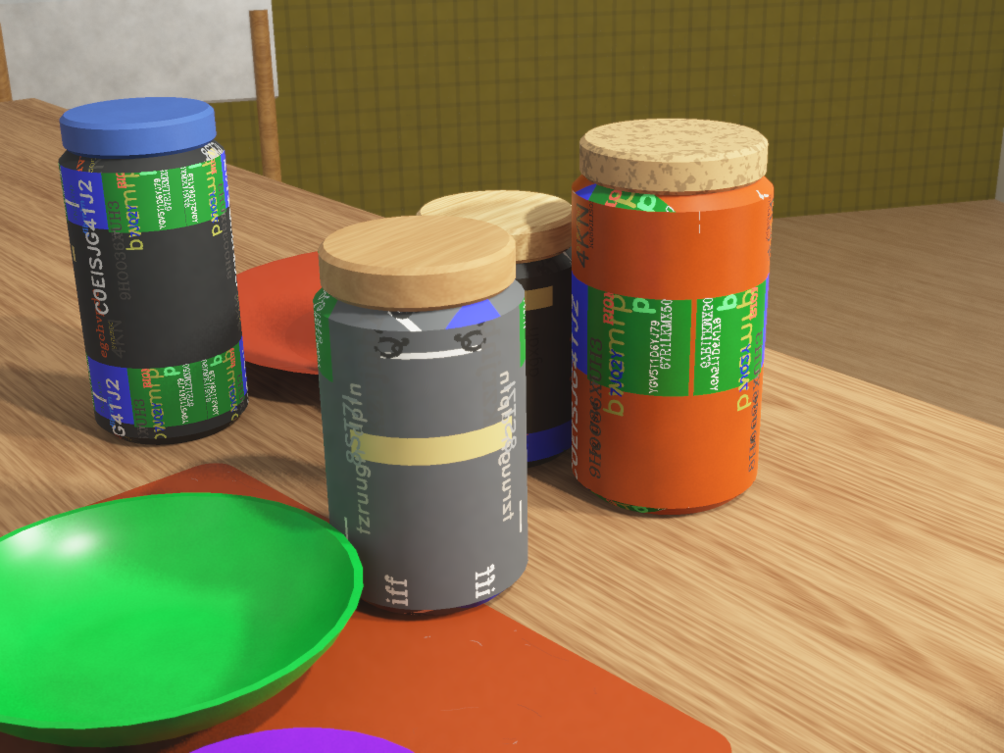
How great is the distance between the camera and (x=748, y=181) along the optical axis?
1.669 ft

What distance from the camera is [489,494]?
1.538 feet

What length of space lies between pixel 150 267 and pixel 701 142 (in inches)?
9.64

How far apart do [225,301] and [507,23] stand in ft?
10.033

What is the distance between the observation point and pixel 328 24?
343.2 cm

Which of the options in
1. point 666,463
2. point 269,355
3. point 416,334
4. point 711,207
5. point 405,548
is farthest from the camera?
point 269,355

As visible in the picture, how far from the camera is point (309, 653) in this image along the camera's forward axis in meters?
0.409

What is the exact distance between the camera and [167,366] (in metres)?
0.607

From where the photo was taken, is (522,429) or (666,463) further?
(666,463)

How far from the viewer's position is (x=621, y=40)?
142.89 inches

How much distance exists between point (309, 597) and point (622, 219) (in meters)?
0.181

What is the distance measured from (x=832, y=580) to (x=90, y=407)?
1.225 ft

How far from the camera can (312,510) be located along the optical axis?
1.842 ft

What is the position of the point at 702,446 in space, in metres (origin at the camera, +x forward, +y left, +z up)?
(0.536, -0.080, -0.028)

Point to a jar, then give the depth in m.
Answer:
(425, 408), 0.447 m

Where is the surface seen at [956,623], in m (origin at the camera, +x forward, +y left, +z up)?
(0.474, -0.160, -0.087)

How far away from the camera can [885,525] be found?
1.777ft

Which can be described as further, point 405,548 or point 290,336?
point 290,336
